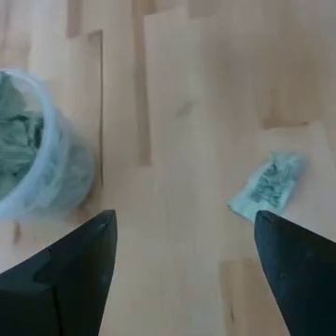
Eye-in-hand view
- Please say distance from gripper finger tip until the single sachet seen at (267, 185). (in mm) Return JSON.
- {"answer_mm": 118}
